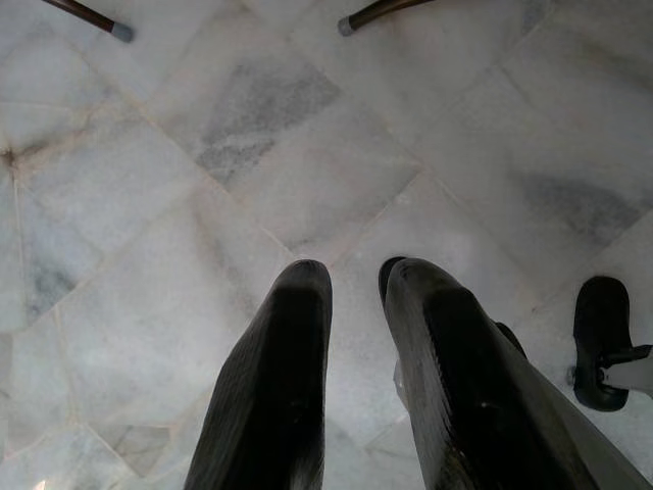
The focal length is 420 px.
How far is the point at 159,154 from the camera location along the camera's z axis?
0.717m

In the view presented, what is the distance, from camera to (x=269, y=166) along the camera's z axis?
27.32 inches

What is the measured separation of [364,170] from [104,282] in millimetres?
494

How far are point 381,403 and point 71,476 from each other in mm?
567

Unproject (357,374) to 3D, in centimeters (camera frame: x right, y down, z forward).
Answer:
(4.4, 21.2, 67.1)

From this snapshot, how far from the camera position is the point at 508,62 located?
25.90 inches

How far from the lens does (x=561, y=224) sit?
0.645 metres

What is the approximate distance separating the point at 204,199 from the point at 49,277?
32.3 cm

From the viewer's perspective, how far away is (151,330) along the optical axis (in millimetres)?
717

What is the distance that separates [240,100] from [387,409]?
0.567 m

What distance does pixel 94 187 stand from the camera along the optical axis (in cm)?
73.1

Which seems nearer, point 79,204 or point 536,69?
point 536,69

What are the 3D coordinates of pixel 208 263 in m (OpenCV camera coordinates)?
(-0.206, 0.035, 0.705)

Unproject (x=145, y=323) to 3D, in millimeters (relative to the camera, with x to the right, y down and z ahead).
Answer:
(-321, 139, 719)

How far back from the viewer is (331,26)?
68.9 cm

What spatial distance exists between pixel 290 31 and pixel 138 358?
2.035 ft

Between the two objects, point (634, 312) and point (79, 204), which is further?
point (79, 204)

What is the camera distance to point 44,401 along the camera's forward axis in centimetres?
74.0

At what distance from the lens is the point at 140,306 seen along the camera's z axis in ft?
2.361

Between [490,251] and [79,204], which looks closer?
[490,251]

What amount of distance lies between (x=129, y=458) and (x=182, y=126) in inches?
23.13
